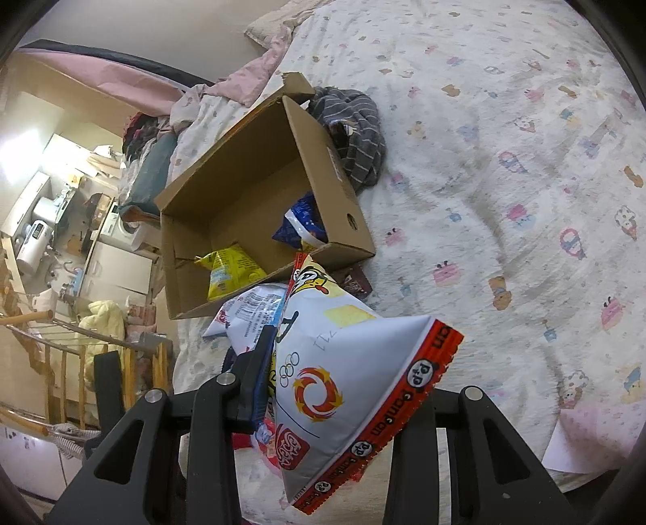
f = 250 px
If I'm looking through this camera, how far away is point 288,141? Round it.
29cm
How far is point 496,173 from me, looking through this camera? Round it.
17cm
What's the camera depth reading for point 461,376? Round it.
15cm
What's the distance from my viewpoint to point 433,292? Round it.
19cm
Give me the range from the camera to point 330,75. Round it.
41cm
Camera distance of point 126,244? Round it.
223cm
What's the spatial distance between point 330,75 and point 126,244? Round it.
281cm
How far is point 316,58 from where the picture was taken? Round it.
47cm
